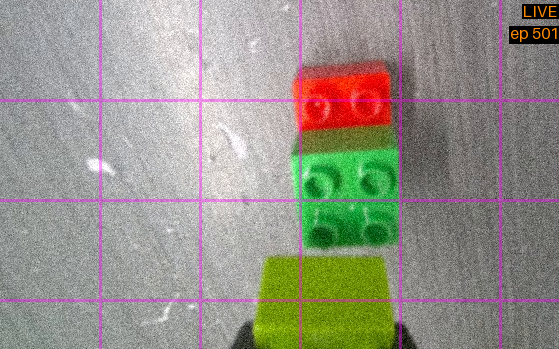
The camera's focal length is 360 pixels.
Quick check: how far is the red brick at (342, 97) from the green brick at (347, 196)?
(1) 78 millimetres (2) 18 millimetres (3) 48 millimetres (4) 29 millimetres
(4) 29 millimetres
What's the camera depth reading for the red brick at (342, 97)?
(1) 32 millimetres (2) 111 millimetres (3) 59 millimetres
(2) 111 millimetres
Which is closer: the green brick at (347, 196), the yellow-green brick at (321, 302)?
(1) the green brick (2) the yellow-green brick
(2) the yellow-green brick
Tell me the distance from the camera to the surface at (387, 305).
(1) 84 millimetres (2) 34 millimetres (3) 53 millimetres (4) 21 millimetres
(1) 84 millimetres
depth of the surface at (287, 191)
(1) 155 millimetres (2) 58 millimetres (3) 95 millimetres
(1) 155 millimetres
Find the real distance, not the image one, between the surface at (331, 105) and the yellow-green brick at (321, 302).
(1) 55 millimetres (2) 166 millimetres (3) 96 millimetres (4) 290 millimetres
(1) 55 millimetres
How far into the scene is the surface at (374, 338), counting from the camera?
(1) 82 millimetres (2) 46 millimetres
(1) 82 millimetres
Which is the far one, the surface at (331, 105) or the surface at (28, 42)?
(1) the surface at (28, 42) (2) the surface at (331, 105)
(1) the surface at (28, 42)
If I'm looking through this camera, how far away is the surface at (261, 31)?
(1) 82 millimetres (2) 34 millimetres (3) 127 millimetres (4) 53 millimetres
(3) 127 millimetres
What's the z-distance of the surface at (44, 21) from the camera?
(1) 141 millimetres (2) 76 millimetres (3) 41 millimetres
(1) 141 millimetres
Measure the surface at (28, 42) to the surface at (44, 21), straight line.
11 millimetres
